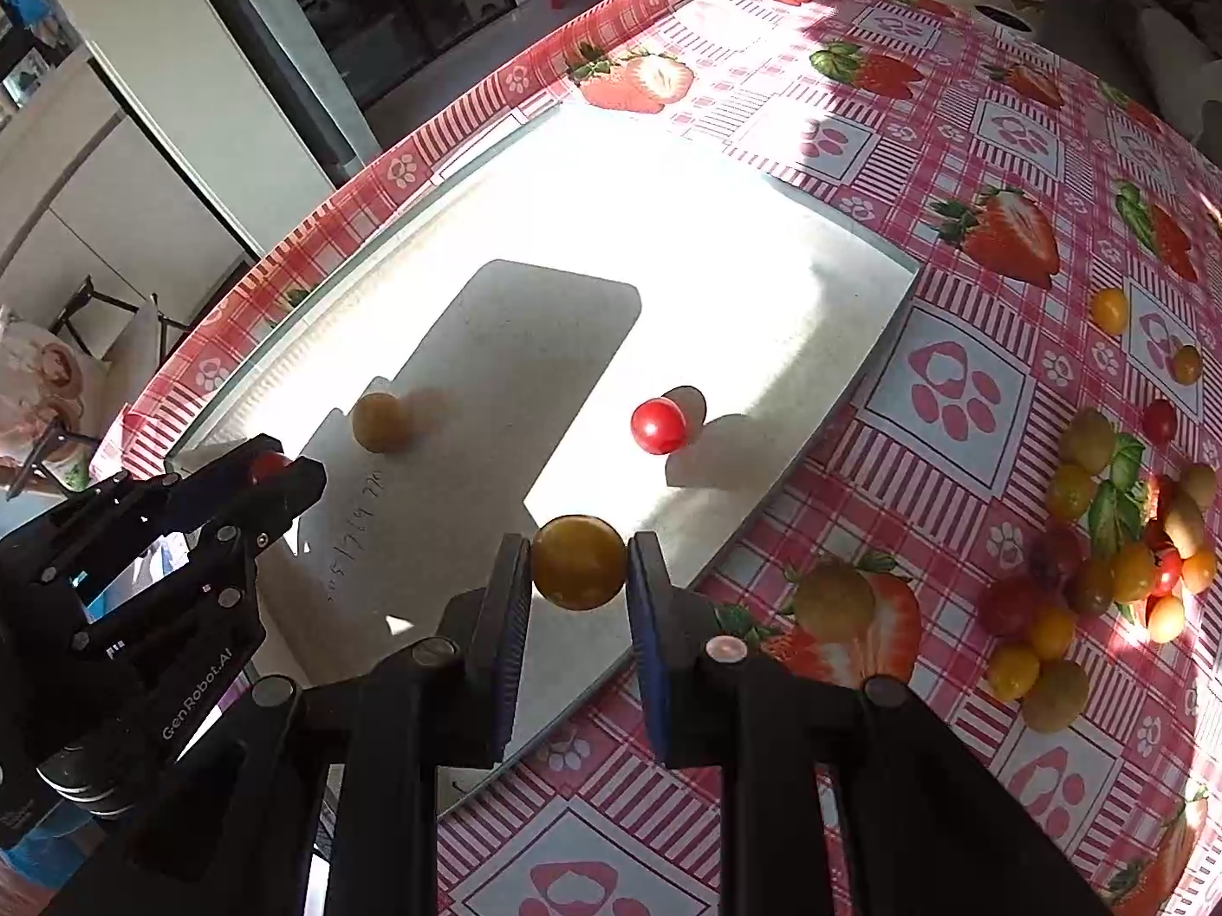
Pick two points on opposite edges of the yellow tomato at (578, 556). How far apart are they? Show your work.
Real span ≈ 2.2 cm
Edges: (578, 515), (578, 612)
Apparent span = 612 − 515 = 97 px
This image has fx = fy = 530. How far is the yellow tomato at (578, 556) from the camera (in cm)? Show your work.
Distance from the camera = focal length × real span ÷ apparent span = 530 × 2.2 ÷ 97 = 12.0 cm
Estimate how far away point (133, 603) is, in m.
0.102
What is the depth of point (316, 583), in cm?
19.6
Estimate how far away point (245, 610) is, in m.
0.114
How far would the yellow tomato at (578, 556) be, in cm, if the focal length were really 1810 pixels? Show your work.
Distance from the camera = focal length × real span ÷ apparent span = 1810 × 2.2 ÷ 97 = 41.1 cm
